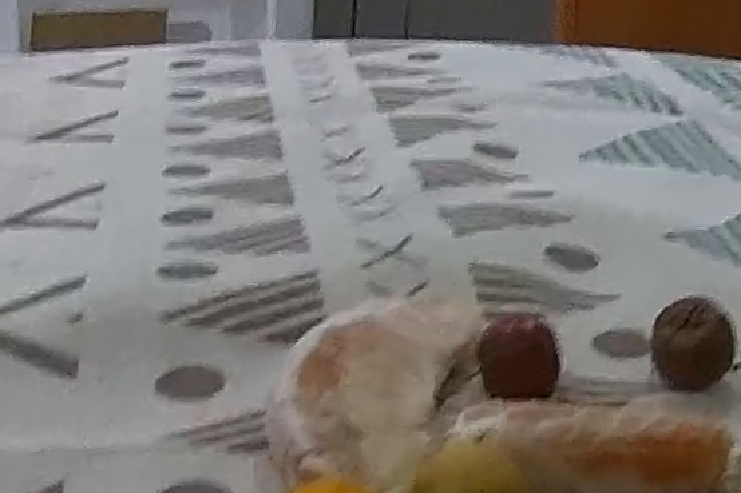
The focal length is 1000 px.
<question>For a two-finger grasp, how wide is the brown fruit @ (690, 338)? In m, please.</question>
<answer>0.024</answer>
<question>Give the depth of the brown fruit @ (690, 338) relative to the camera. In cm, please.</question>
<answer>27.4</answer>
